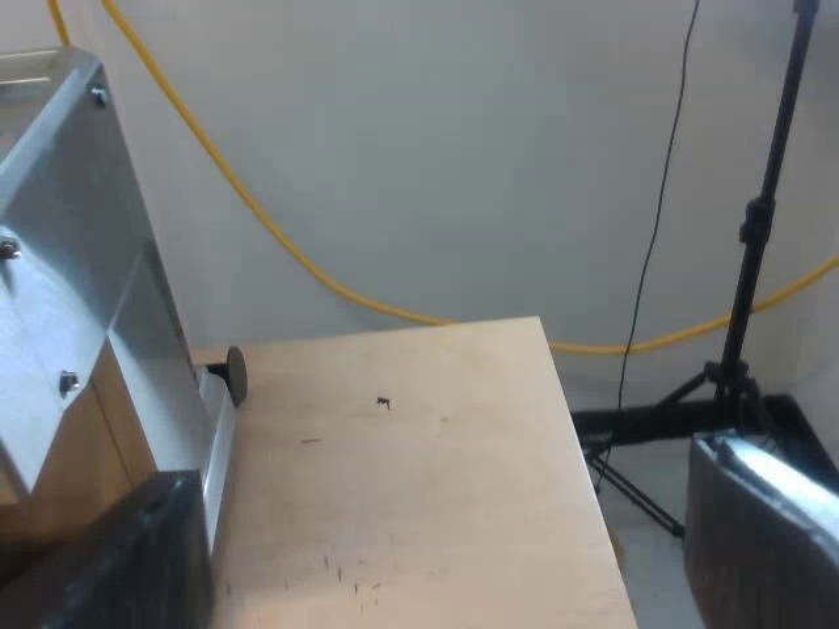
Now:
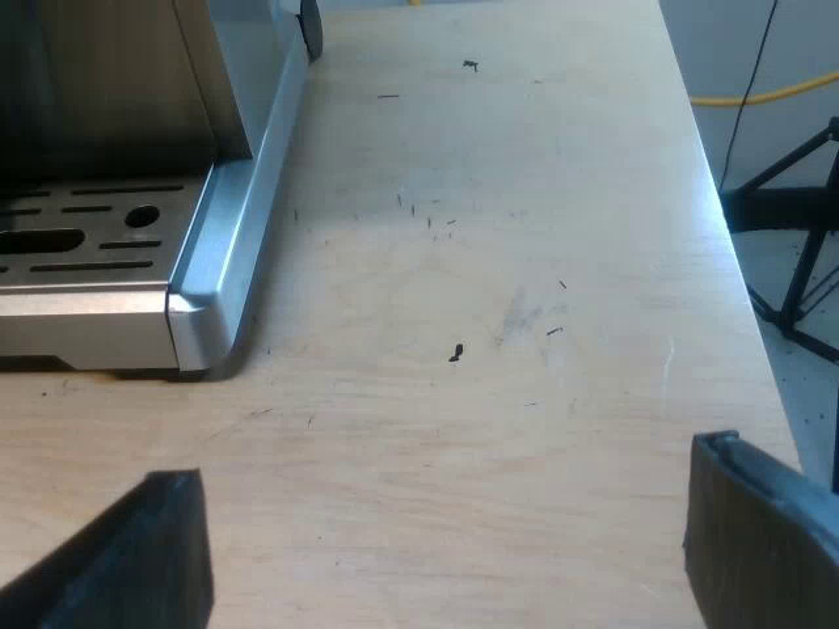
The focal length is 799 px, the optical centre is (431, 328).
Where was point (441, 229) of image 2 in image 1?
[367, 596]
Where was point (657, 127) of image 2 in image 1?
[552, 468]
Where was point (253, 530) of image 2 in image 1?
out of view
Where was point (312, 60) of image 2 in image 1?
[238, 404]
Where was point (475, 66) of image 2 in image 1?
[387, 403]
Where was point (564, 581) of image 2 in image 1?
out of view
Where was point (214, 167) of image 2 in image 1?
hidden
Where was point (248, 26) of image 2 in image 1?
[184, 428]
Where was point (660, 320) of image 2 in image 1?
out of view
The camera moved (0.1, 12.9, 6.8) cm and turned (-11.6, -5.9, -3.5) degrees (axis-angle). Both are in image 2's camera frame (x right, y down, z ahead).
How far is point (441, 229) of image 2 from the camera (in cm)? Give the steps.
Match in image 1: (367, 596)
Lens distortion: small
Corrected for the turn = (367, 596) rotated by (11.6, 5.9, 3.5) degrees = (440, 423)
Shift in y = 423 − 229 = 194 px
Pixels from centre = 423 − 328 = 95 px
Depth = (focal length × move down − pixels from centre × move ahead) ÷ shift = (799 × 12.9 − 95 × 6.8) ÷ 194 = (10307.1 − 646) ÷ 194 = 9661.1 ÷ 194 = 49.8 cm
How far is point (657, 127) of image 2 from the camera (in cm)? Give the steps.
Match in image 1: (552, 468)
Lens distortion: small
Corrected for the turn = (552, 468) rotated by (11.6, 5.9, 3.5) degrees = (631, 316)
Shift in y = 316 − 127 = 189 px
Pixels from centre = 316 − 328 = -12 px
Depth = (focal length × move down − pixels from centre × move ahead) ÷ shift = (799 × 12.9 − (-12) × 6.8) ÷ 189 = (10307.1 − (-81.6)) ÷ 189 = 10388.7 ÷ 189 = 55.0 cm
